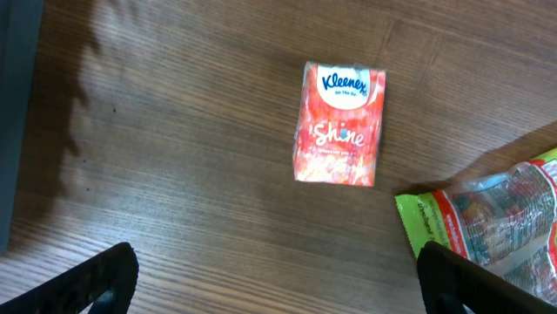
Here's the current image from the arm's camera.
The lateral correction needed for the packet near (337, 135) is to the right.
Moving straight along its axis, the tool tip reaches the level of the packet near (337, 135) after 9 cm.
